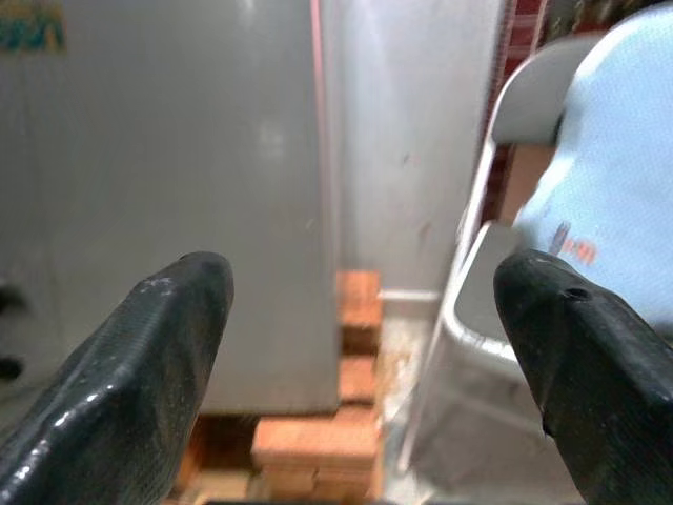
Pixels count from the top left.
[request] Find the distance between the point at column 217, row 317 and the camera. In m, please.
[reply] Somewhere near 0.091 meters.
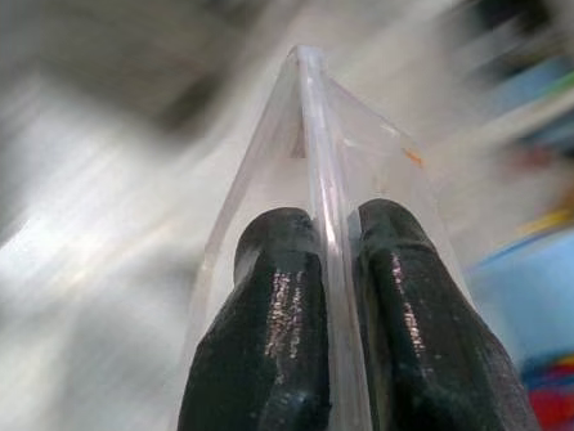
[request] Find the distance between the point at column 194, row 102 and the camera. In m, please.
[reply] Somewhere near 0.884 meters.
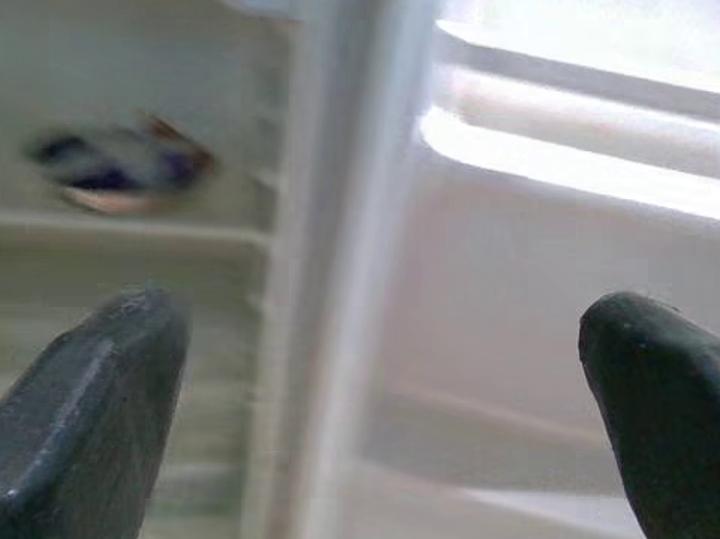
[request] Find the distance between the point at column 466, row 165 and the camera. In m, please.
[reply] Somewhere near 0.240 meters.
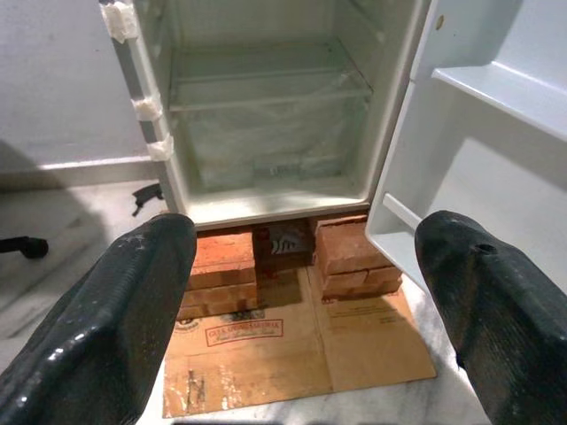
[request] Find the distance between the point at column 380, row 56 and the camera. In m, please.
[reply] Somewhere near 0.626 meters.
